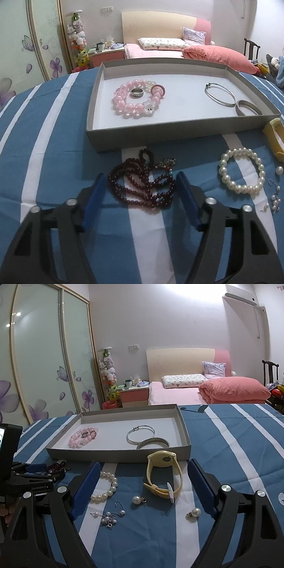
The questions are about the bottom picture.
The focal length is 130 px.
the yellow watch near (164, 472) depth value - 0.219 meters.
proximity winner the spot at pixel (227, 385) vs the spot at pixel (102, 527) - The spot at pixel (102, 527).
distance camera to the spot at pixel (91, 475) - 0.097 meters.
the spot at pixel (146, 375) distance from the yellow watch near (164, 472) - 2.163 meters.
